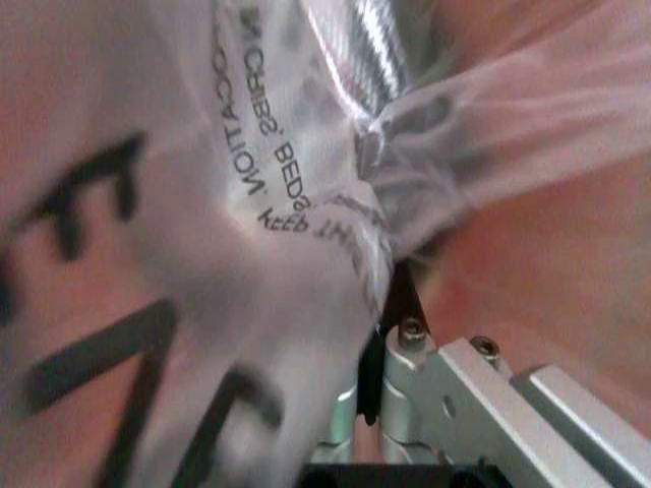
1. What's the distance to the spot at <388, 127> from the camera position?
~11.9 cm
2. For this image, determine the depth of the spot at <348, 115>.
~11.7 cm
3. distance from camera to the spot at <388, 164>?
~11.8 cm
